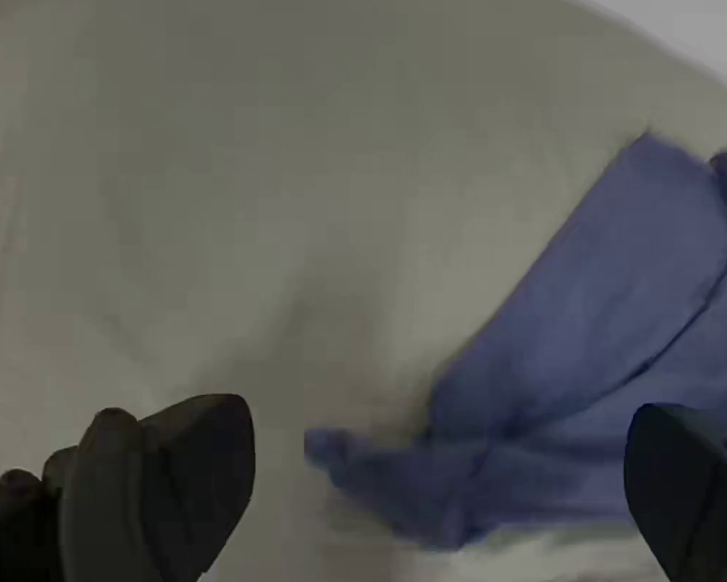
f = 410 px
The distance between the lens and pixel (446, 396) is 198 millimeters.
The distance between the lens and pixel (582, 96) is 412 millimeters.
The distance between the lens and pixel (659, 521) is 66 millimeters.
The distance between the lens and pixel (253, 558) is 148 millimeters.
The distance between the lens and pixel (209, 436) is 79 millimeters.
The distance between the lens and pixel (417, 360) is 205 millimeters.
